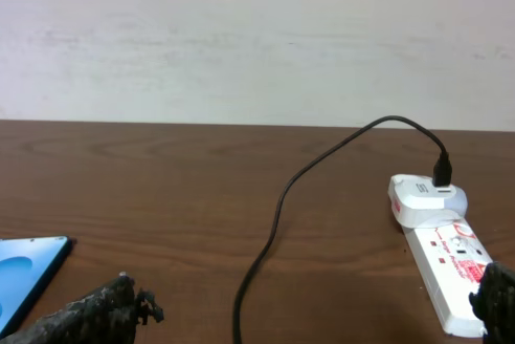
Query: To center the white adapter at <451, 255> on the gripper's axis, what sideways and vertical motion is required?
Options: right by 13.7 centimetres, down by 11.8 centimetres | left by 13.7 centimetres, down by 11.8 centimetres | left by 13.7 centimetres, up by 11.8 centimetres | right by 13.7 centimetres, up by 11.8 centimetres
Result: right by 13.7 centimetres, down by 11.8 centimetres
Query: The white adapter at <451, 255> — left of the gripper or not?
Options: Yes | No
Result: No
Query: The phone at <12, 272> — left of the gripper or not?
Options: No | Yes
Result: Yes
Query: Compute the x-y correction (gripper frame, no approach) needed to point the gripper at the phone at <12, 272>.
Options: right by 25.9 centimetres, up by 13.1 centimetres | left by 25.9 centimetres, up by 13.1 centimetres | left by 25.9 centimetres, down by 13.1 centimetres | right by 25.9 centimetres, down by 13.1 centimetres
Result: left by 25.9 centimetres, down by 13.1 centimetres
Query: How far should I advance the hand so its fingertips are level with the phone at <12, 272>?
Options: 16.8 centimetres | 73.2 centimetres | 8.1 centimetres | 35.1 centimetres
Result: 16.8 centimetres
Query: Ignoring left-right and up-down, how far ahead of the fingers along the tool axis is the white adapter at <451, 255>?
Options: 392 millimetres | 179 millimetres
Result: 179 millimetres
